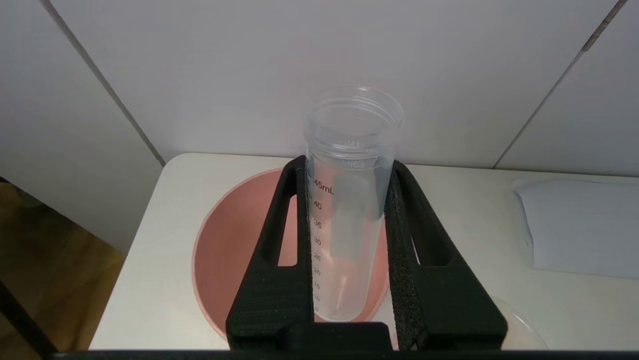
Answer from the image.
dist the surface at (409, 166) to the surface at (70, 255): 125.1 cm
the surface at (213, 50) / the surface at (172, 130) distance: 13.0 cm
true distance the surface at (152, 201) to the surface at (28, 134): 20.9 cm
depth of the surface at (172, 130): 35.3 cm
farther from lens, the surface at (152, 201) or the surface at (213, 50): the surface at (152, 201)
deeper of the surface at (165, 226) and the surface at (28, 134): the surface at (28, 134)
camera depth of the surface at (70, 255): 111.3 cm
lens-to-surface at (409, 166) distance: 37.4 cm
